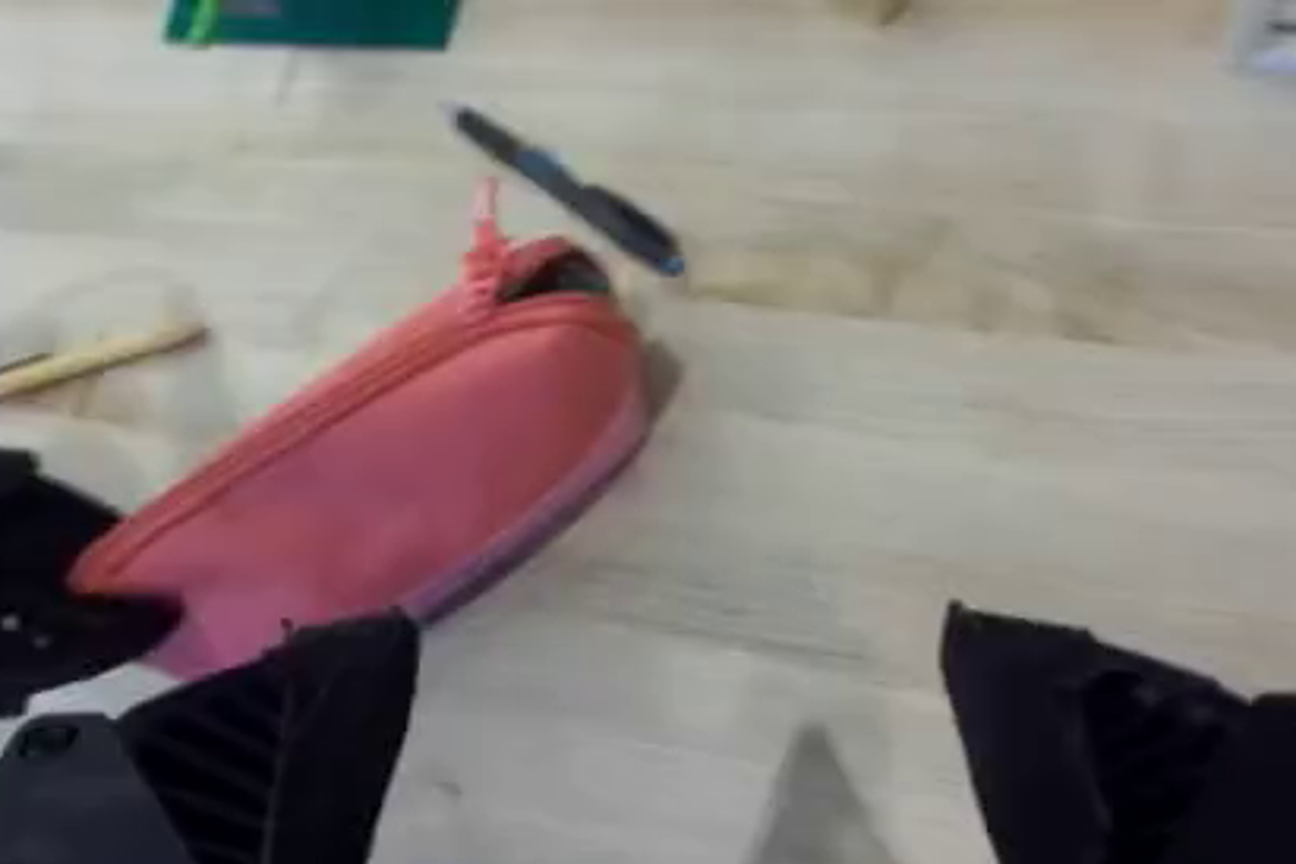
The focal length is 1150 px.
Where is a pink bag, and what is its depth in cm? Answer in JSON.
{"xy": [417, 471], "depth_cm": 39.8}
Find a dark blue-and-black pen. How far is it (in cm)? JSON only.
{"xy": [591, 203], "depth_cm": 48.4}
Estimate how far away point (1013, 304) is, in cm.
43.2
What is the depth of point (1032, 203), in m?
0.439
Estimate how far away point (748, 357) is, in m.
0.456
